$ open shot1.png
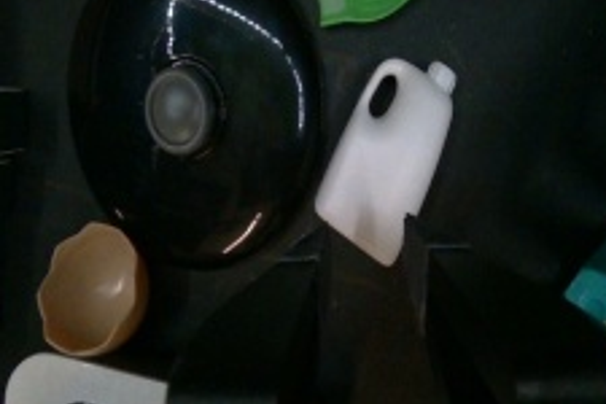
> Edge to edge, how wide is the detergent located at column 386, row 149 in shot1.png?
4.0 cm
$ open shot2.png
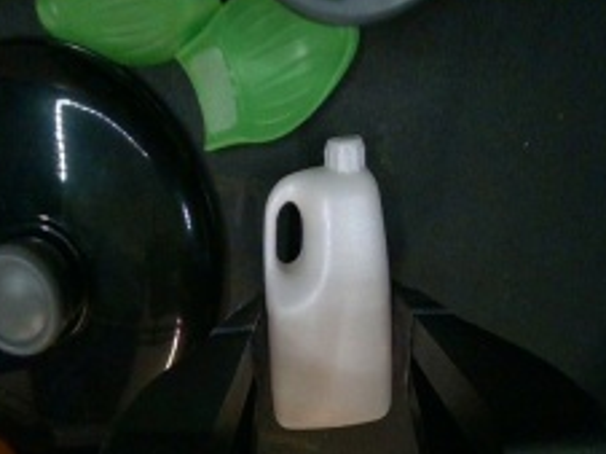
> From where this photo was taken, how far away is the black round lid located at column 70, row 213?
13.5 cm
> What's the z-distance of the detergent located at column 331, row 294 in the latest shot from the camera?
12.9 cm
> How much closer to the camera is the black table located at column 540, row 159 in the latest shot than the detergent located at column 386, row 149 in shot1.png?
2.9 cm
